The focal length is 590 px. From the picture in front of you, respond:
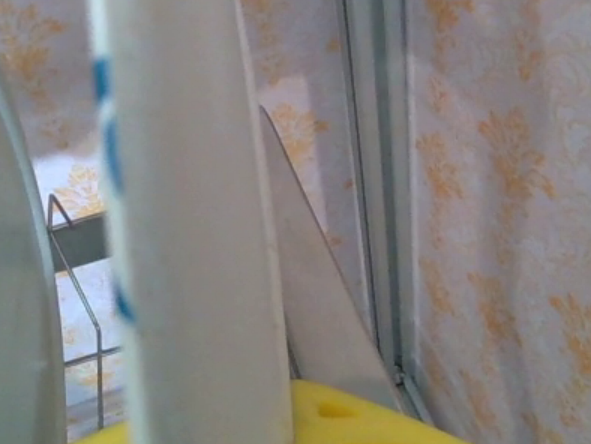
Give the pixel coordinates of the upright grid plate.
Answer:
[177,209]

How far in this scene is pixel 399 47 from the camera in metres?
0.35

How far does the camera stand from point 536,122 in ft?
0.85

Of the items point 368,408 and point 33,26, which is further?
point 33,26

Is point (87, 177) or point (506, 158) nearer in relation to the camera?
point (506, 158)

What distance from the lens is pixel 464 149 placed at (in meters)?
0.34

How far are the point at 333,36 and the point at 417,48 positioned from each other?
5.7cm

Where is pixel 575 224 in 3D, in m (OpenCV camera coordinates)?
(0.121, 0.001, 0.261)

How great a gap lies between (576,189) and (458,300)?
0.20 metres

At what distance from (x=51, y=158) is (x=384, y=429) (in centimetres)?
34.9

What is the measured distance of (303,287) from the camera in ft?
0.54

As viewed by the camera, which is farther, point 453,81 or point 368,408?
point 453,81

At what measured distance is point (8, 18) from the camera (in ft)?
1.00

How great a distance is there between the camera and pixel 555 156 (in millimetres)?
255

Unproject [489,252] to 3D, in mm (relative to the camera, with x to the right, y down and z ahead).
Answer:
(114, 18, 353)

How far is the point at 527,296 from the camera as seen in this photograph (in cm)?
32.7

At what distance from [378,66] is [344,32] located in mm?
30

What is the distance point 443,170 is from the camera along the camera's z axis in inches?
14.77
